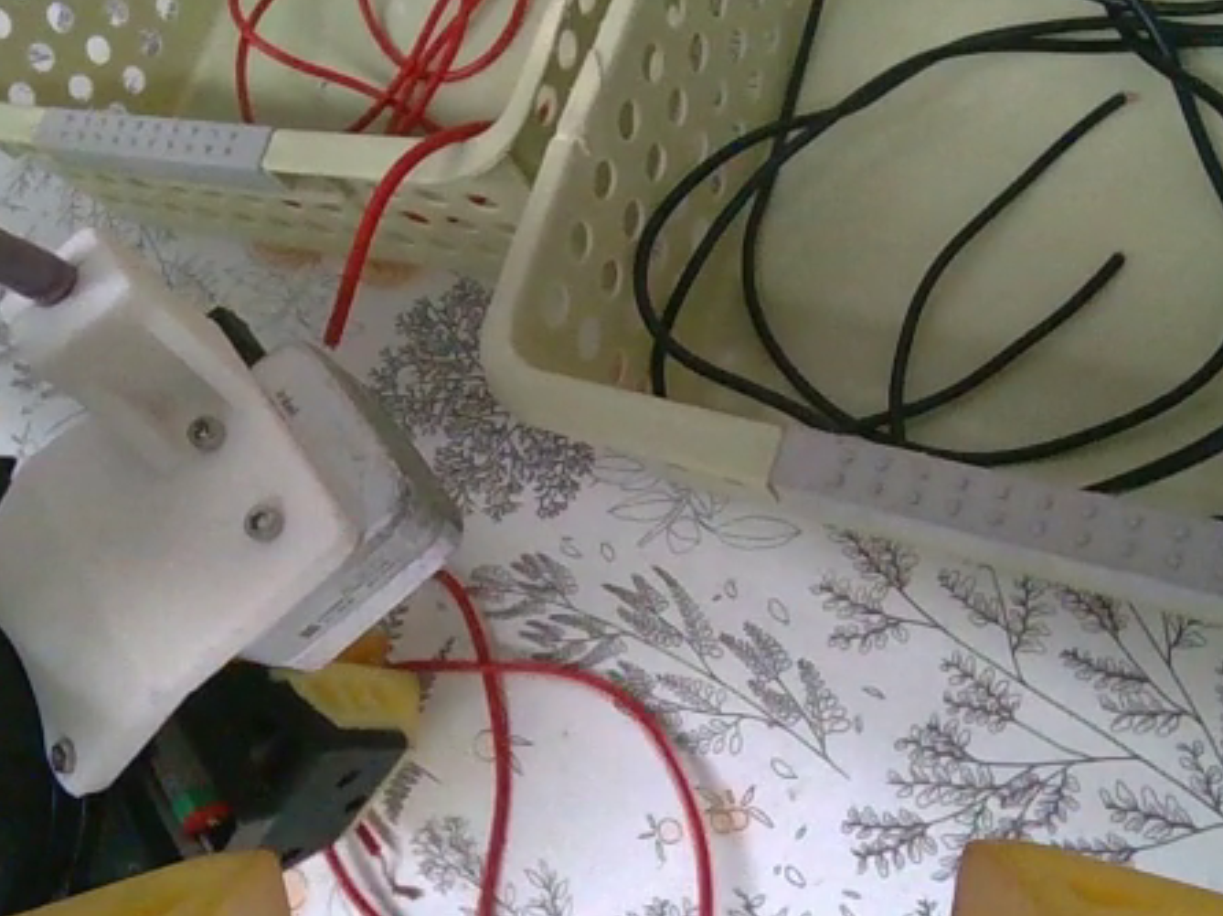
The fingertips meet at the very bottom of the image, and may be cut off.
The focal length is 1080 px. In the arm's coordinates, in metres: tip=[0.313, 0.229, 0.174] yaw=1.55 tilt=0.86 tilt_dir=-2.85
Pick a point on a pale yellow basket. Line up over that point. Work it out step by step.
Pale yellow basket: at (80, 47)
Where the gripper would land: (865, 899)
Offset right in the picture ≈ -0.218 m
Offset up in the picture ≈ 0.263 m
Picture right, in the arm's axes = (cos(yaw), sin(yaw)) = (cos(1.55), sin(1.55)) = (0.021, 1.000)
Picture up, in the arm's axes = (-sin(yaw), cos(yaw)) = (-1.000, 0.021)
Move = offset right × picture right + offset up × picture up = -0.218 × (0.021, 1.000) + 0.263 × (-1.000, 0.021) = (-0.268, -0.212) m
Target = tip + move = (0.313, 0.229) + (-0.268, -0.212) = (0.045, 0.017) m
Length of the move = √((-0.268)² + (-0.212)²) = 0.342 m
Lined up already (within 0.02 m)? 0.342 ≥ 0.02, so no
